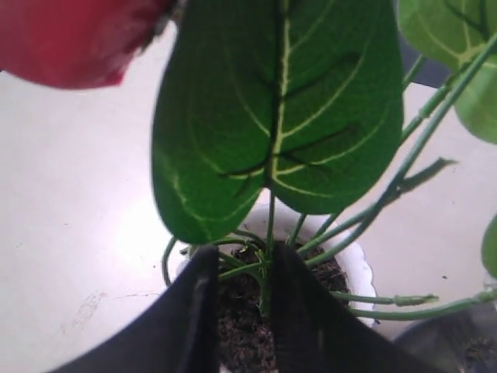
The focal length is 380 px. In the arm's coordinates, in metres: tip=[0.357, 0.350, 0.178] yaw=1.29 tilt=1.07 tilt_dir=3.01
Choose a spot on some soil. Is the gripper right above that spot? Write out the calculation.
Soil: pixel (241, 327)
Going straight down, the gripper lands: below the image
Gap right in the image ~ -0.039 m
Gap up in the image ~ 0.030 m
Image right, in the arm's axes = (cos(yaw), sin(yaw)) = (cos(1.29), sin(1.29)) = (0.277, 0.961)
Image up, in the arm's axes = (-sin(yaw), cos(yaw)) = (-0.961, 0.277)
Move = gap right * image right + gap up * image up = -0.039 * (0.277, 0.961) + 0.030 * (-0.961, 0.277) = (-0.040, -0.029) m
Target = tip + move = (0.357, 0.350) + (-0.040, -0.029) = (0.317, 0.321) m
Distance to move = sqrt((-0.040)**2 + (-0.029)**2) = 0.049 m
Lined up (within 0.02 m)? 0.049 >= 0.02, so no
